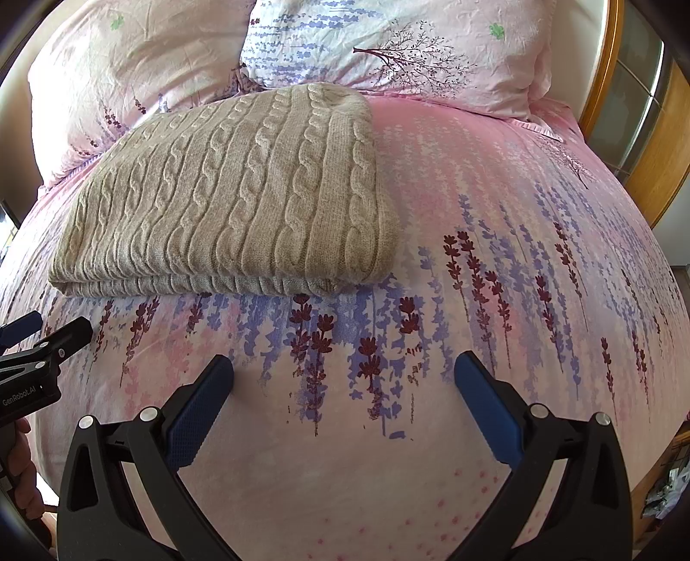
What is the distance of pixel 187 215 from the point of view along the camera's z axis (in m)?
0.109

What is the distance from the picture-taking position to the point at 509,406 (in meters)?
0.064

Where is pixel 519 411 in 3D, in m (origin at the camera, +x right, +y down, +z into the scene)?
(0.054, 0.040, 0.061)

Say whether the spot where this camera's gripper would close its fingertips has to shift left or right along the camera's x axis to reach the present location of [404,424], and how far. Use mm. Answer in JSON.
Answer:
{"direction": "right", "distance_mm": 23}

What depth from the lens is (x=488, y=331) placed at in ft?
0.376

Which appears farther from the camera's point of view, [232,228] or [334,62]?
[334,62]

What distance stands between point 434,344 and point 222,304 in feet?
0.345

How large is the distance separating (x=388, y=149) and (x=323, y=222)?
0.135 meters

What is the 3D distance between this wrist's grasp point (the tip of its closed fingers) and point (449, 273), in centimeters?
6.8

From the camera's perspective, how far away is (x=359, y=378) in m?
0.105

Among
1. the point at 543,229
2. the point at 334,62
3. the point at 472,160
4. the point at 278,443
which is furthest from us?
the point at 334,62

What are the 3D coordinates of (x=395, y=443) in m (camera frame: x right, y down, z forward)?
(0.020, 0.063, 0.088)

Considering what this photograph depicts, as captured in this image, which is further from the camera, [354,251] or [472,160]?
[472,160]

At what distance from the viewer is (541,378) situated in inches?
3.83

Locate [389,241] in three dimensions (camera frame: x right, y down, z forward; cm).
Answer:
(1.7, -1.5, 10.1)

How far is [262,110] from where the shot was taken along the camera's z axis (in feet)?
0.484

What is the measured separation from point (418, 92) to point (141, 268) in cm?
32.6

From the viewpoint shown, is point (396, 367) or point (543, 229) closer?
point (396, 367)

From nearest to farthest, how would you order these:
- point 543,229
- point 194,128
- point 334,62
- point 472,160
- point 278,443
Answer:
point 278,443 → point 194,128 → point 543,229 → point 472,160 → point 334,62

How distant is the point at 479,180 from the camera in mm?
182

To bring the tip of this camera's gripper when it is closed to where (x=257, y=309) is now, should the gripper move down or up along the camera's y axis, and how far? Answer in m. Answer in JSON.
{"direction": "up", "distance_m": 0.022}

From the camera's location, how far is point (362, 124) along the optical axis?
135 millimetres

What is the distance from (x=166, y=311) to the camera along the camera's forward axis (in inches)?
4.76

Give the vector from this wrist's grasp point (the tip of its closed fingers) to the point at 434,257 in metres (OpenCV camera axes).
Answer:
(0.048, -0.049, 0.010)

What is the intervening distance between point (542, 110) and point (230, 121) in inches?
20.66

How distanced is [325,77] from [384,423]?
0.339 metres

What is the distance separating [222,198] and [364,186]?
6.8cm
